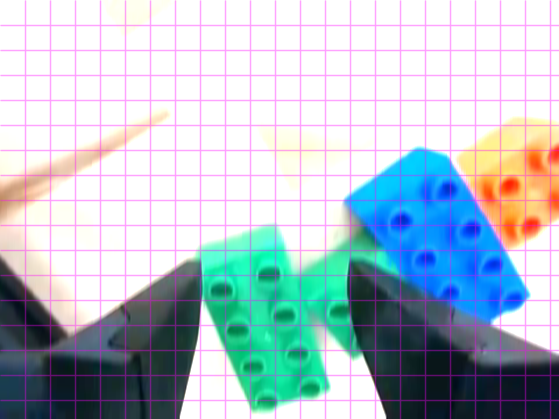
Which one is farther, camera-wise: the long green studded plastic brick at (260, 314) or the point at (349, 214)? point at (349, 214)
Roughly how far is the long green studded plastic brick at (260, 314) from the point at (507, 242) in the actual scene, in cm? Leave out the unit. 8.7
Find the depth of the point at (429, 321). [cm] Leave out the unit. 7.1
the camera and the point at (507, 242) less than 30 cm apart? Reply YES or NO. YES.
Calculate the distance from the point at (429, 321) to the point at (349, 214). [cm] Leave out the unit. 7.6
